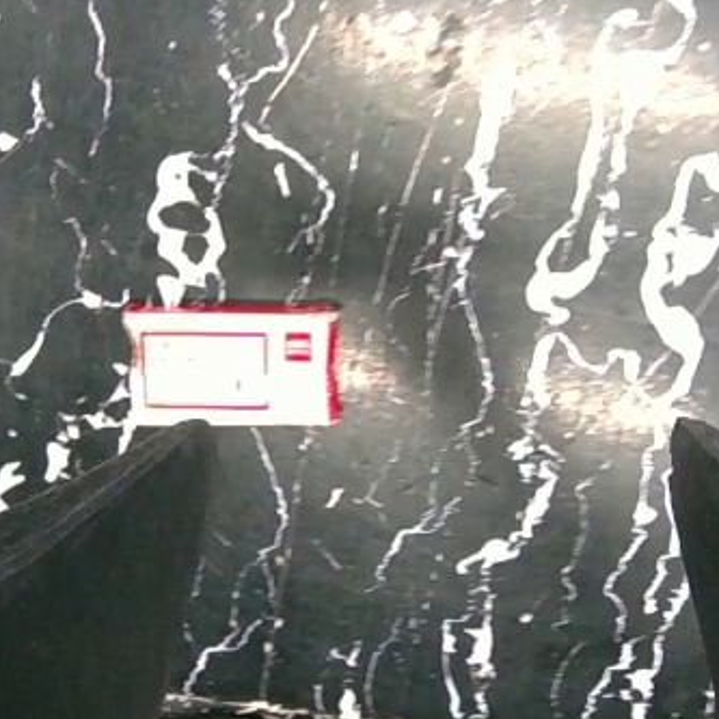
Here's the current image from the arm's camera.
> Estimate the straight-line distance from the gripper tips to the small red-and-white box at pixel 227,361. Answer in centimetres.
around 15.2 centimeters
